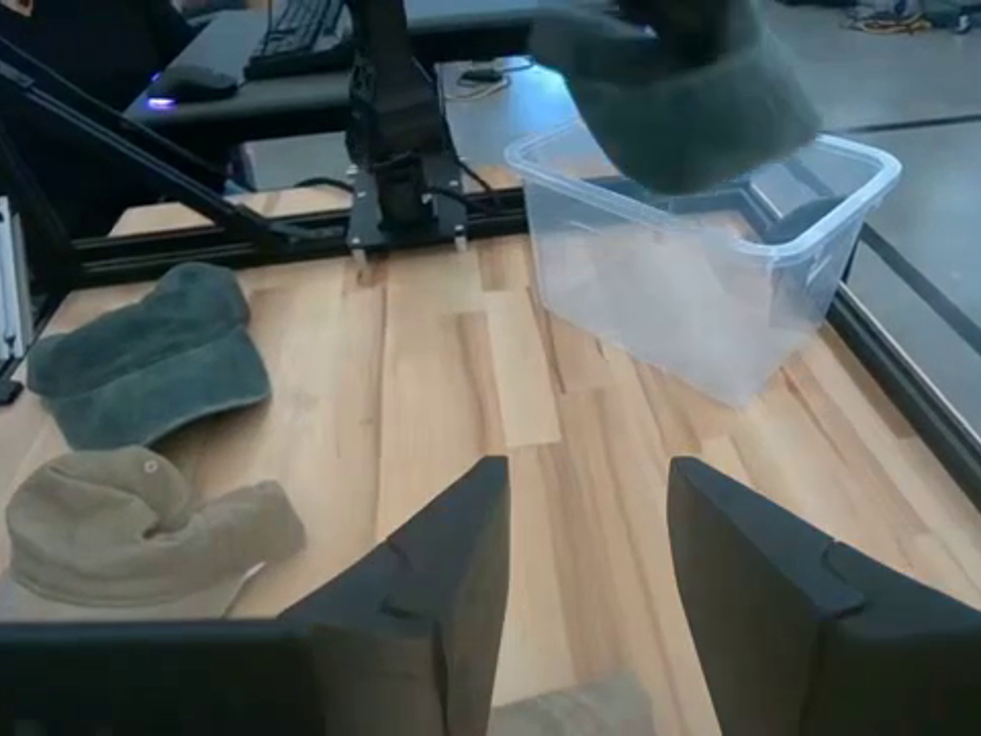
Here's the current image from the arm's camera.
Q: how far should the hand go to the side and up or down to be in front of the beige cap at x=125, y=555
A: Jog 238 mm to the left and 168 mm down.
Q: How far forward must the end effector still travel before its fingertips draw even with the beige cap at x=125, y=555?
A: It's 212 mm.
